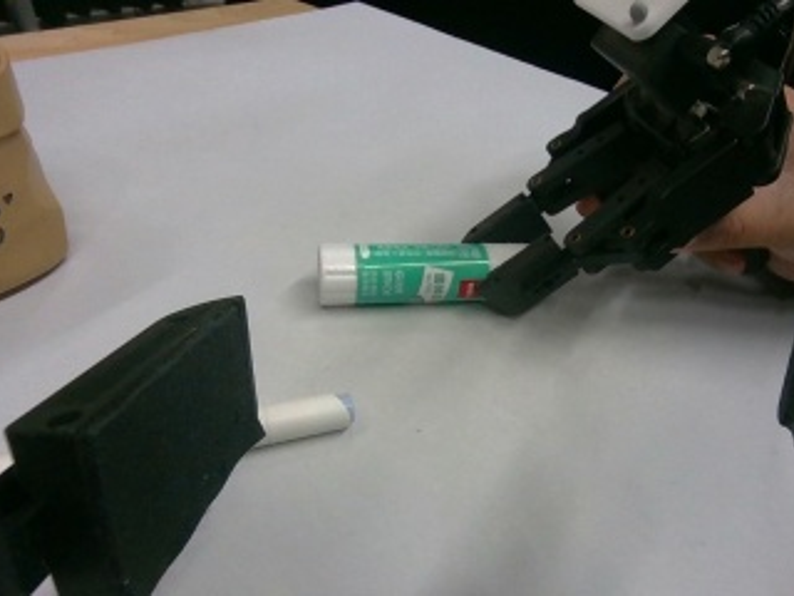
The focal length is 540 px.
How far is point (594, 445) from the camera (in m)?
0.201
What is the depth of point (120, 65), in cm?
36.4
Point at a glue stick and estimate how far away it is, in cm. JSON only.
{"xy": [373, 274], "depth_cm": 21.7}
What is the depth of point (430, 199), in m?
0.311
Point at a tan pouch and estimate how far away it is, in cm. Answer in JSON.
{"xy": [3, 239], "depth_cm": 18.6}
